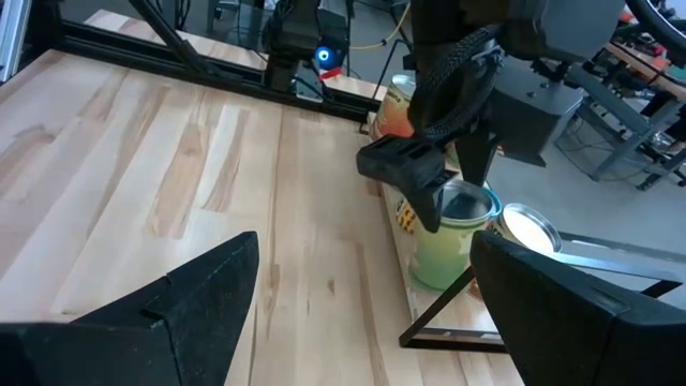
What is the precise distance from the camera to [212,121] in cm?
55.0

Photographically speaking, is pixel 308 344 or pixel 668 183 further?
pixel 668 183

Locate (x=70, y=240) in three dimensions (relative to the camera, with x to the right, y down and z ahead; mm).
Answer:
(-271, 50, 347)

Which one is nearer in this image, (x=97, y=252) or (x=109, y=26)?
(x=97, y=252)

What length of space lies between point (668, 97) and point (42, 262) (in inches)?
148.36

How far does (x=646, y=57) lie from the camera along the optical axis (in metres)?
2.791

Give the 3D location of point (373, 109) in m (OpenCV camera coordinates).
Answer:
(0.068, -0.166, 0.714)

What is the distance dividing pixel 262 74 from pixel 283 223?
34.5 cm

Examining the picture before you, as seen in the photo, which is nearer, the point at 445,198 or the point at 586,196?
the point at 445,198

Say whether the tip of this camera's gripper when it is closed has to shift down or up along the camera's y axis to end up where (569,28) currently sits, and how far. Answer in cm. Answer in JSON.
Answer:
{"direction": "up", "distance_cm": 10.2}

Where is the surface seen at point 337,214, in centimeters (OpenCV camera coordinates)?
(-0.4, 3.3, 49.0)

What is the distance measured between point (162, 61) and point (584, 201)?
9.347 ft

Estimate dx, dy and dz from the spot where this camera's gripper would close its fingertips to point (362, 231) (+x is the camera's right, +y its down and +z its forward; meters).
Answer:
(0.021, 0.037, 0.374)

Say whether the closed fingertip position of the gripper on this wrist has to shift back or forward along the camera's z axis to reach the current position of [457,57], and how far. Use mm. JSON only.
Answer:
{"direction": "forward", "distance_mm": 117}

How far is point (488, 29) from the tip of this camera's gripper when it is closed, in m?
0.164

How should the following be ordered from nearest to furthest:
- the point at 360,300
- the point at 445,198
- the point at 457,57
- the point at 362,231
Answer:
1. the point at 457,57
2. the point at 445,198
3. the point at 360,300
4. the point at 362,231

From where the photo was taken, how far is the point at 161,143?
482 millimetres

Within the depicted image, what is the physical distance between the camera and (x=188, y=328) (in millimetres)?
66

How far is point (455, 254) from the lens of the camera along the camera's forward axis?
341 mm

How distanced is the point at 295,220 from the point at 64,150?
0.293 meters

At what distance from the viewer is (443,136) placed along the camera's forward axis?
263 millimetres

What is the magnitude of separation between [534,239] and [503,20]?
0.799 ft

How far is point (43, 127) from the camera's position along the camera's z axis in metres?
0.439

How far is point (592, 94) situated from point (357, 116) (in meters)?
3.281

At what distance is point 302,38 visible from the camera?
55.8 centimetres

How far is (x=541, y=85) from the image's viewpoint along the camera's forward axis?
0.241 meters

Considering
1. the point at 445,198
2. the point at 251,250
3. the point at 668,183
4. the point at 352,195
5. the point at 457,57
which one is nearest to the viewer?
the point at 251,250
